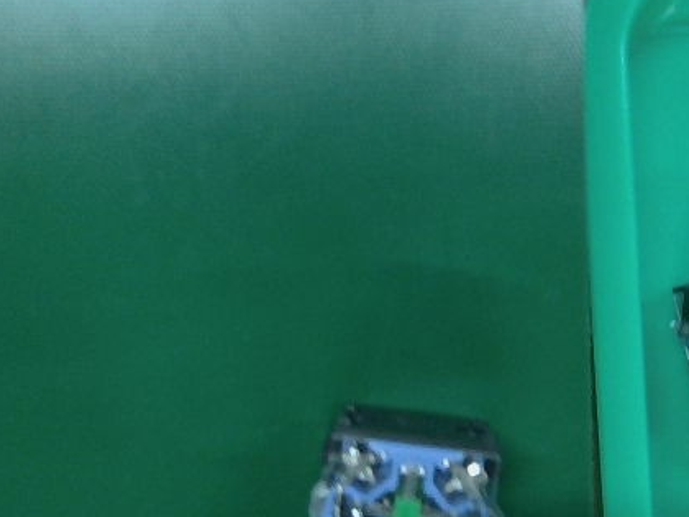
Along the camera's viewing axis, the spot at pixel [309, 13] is 0.159 meters out.
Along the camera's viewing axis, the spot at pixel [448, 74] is 0.160 meters out.
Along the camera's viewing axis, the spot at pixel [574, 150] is 0.160 meters out.
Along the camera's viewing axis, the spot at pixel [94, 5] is 0.159 meters out.
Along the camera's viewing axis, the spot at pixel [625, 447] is 0.209 meters out.
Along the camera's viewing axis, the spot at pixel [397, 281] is 0.162 meters out.
